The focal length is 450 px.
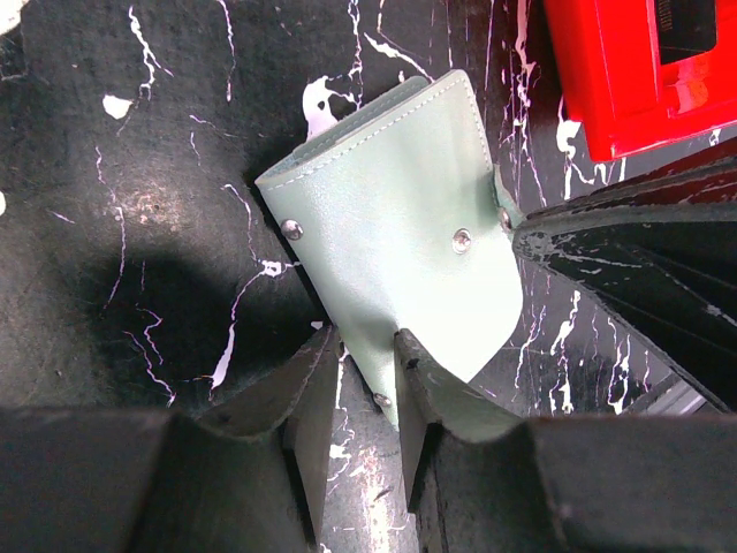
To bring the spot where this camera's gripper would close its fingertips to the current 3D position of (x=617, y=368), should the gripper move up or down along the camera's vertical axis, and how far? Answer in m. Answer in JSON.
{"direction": "down", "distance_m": 0.036}

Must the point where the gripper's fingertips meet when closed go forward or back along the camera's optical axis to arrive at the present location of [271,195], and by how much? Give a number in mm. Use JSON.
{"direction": "back", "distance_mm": 26}

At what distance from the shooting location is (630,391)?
0.972ft

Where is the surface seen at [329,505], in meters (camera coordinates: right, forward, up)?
(-0.015, 0.165, -0.083)

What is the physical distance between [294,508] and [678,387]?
1.216 feet

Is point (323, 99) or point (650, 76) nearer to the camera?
point (323, 99)

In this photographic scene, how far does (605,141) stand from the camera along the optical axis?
0.176m

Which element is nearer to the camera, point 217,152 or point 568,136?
point 217,152

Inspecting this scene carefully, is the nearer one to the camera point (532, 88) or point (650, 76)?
point (650, 76)

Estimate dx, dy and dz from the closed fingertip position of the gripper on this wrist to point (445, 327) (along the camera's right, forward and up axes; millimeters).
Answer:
(29, 14, 2)

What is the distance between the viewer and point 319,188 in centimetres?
12.5

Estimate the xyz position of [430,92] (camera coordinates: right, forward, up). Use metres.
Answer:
(0.019, 0.140, 0.059)

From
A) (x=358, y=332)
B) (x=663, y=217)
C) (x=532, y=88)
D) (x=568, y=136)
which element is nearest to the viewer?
(x=663, y=217)

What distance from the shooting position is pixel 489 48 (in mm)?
175

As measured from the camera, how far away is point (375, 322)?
14.7 centimetres

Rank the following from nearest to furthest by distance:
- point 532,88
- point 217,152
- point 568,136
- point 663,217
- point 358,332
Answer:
point 663,217
point 217,152
point 358,332
point 532,88
point 568,136

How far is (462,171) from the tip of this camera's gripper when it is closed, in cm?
6.6

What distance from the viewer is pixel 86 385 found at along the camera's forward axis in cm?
11.3

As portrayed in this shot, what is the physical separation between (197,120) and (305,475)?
93 millimetres

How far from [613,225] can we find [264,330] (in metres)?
0.102

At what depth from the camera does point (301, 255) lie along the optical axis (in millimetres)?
133

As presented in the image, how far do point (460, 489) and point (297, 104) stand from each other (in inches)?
4.59

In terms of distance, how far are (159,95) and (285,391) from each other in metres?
0.081

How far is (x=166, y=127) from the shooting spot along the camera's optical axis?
11.5cm

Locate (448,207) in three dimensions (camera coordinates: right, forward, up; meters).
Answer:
(0.027, 0.153, 0.025)

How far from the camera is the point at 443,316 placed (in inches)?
6.37

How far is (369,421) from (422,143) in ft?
0.334
